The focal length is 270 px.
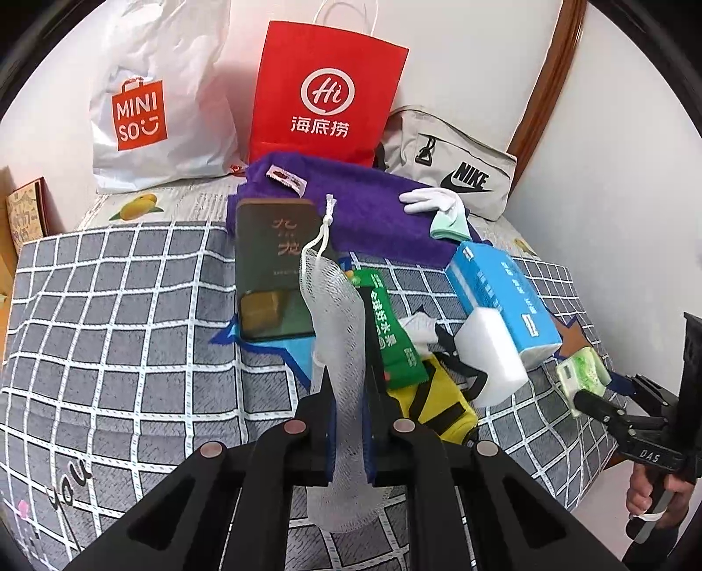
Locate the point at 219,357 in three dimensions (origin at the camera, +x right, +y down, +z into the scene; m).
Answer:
(-0.097, 0.040, 0.188)

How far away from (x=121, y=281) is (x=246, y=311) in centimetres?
15.4

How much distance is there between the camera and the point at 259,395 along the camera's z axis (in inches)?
7.10

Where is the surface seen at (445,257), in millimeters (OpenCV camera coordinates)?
(127, -61, 327)

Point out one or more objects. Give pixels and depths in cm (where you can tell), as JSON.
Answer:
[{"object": "dark open box", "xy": [274, 268], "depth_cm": 18.1}, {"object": "white mesh pouch", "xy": [338, 334]}]

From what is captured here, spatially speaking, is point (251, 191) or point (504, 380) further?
point (251, 191)

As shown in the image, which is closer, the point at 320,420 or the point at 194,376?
the point at 320,420

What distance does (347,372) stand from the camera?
0.380ft

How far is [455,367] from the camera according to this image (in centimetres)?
21.0

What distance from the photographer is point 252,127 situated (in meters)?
0.353

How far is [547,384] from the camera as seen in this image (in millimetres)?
253

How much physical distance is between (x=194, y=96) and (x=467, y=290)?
41.8 centimetres

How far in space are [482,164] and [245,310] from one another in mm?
548

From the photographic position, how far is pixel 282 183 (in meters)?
0.354

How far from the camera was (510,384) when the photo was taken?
17.9 cm

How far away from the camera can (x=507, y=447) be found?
196mm

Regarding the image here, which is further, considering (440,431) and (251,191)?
(251,191)
